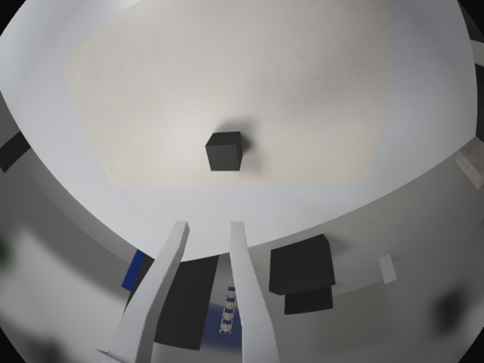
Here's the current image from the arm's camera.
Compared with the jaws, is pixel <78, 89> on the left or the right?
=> left
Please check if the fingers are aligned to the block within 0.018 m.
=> no
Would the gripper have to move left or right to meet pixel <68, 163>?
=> left
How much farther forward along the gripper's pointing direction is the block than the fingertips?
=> 0.072 m
